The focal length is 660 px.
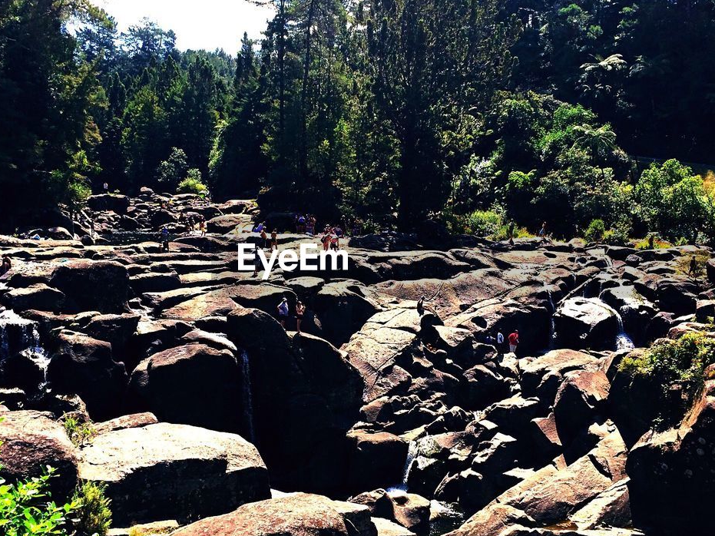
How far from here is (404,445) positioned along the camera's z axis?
67.1ft

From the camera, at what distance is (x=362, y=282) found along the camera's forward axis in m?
31.6

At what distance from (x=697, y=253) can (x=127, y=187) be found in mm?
64502

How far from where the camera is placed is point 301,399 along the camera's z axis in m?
19.3

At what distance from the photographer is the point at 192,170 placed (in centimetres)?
7709

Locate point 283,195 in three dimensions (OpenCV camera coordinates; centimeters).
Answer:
(-616, -608, 5485)

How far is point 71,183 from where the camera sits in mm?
46688

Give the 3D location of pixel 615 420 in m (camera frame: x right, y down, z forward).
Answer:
(7.59, 4.48, 19.38)

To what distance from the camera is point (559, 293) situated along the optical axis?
1275 inches

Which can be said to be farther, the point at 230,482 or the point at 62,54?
the point at 62,54

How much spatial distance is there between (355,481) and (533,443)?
19.2ft

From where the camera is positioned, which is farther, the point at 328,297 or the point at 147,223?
the point at 147,223

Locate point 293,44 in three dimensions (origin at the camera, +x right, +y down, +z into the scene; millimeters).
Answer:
(-5960, -20890, 61117)

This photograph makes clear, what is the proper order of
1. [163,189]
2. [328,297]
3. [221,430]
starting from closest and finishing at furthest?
[221,430], [328,297], [163,189]

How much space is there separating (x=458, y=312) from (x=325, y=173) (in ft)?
86.5

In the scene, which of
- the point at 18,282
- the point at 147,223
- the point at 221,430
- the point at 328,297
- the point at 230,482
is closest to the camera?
the point at 230,482

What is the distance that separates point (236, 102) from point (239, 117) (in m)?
5.26

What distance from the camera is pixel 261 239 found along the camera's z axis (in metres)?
35.2

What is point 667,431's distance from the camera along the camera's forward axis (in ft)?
57.0

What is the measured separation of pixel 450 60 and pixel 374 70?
16.7ft

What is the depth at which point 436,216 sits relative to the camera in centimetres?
4615

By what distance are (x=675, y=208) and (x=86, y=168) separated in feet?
141

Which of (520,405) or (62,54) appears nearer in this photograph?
(520,405)
